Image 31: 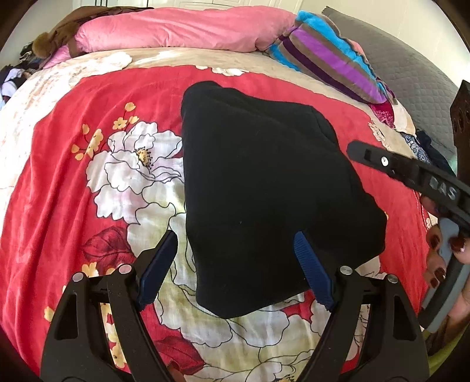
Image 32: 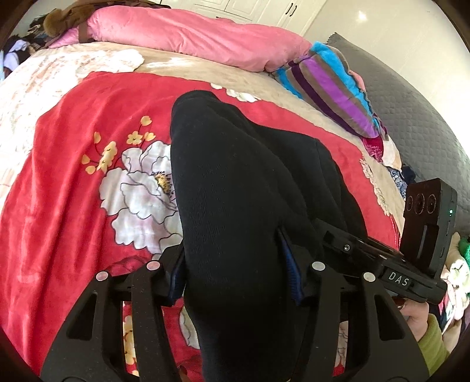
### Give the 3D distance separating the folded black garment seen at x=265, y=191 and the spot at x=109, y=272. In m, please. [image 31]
0.151 meters

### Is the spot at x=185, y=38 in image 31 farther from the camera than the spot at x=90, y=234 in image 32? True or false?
true

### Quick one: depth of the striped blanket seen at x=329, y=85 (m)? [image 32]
0.530 meters

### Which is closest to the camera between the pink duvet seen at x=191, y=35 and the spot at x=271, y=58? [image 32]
the pink duvet seen at x=191, y=35

